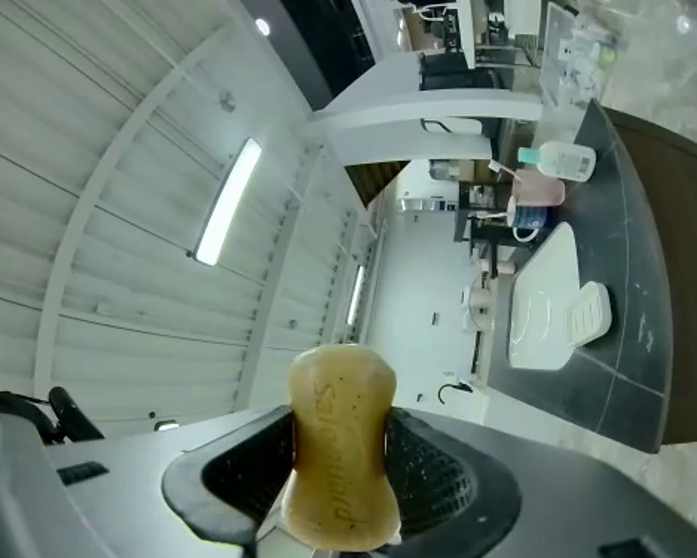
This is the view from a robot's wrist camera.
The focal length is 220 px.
Looking at the spot at pixel (232, 395) and the spot at pixel (396, 356), the one further back is the spot at pixel (396, 356).
Looking through the camera, the spot at pixel (141, 253) is about 1.23 m away.
The camera is separated from the spot at pixel (404, 167) by 5.05 m.
Checking the spot at pixel (244, 265) against the spot at pixel (446, 342), the farther from the camera turns out to be the spot at pixel (446, 342).
